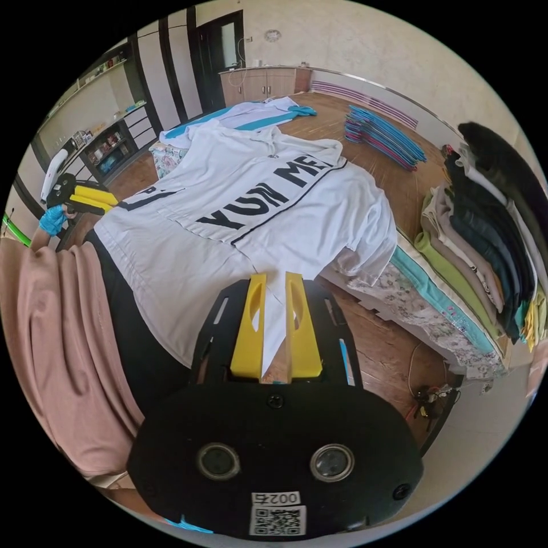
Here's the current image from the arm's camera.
[request] Is the spot at [196, 324] at a shallower depth than the spot at [175, 164]?
[reply] yes
[request] Which is further into the scene, the spot at [324, 335] or the spot at [236, 215]?
[reply] spot at [236, 215]
[request] So how far away from us is the spot at [374, 217] in this picture (millimetres)?
[reply] 378
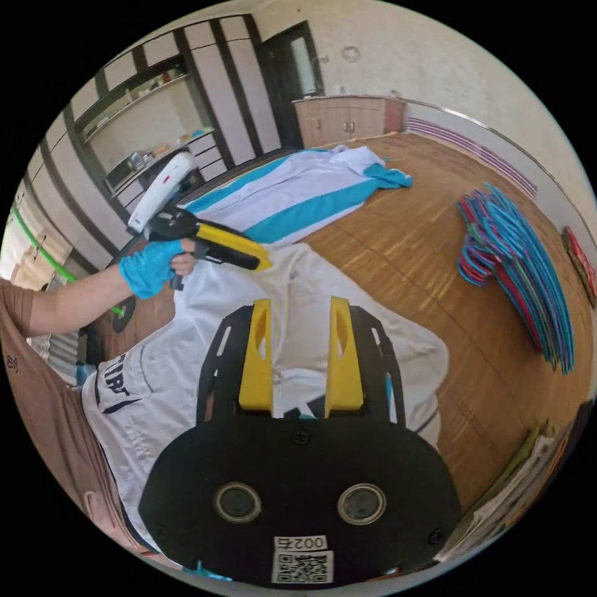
[request] Is the spot at [439, 214] at a shallower depth than the spot at [389, 174]?
[reply] yes
[request] Which is further into the scene, the spot at [339, 160] or the spot at [384, 281]?
[reply] spot at [339, 160]
[request] So how far away from us is the spot at [451, 247] in this picture (millimetres)?
[reply] 374
